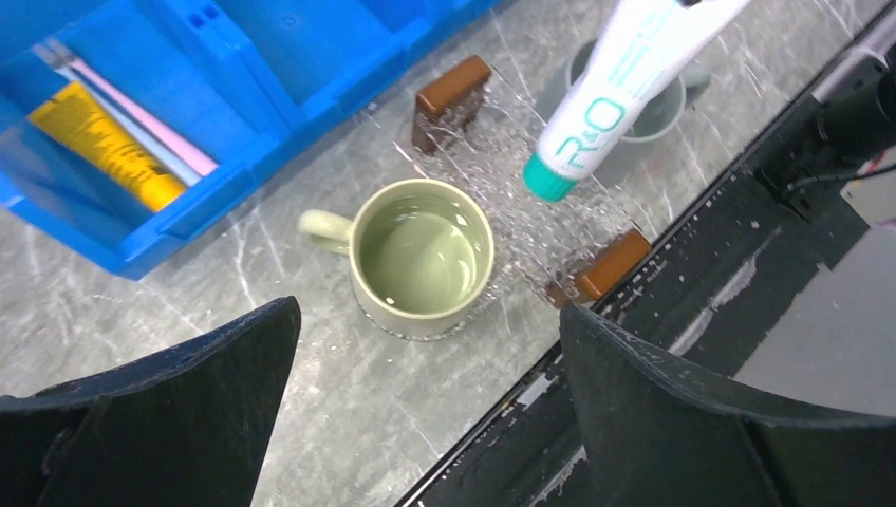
L/R of the yellow tube w.r.t. gripper = Left
fingertip advance needed to reach the thin pale pink stick toothbrush @ (179, 145) = 21.4cm
the yellow tube camera range = 35.0cm
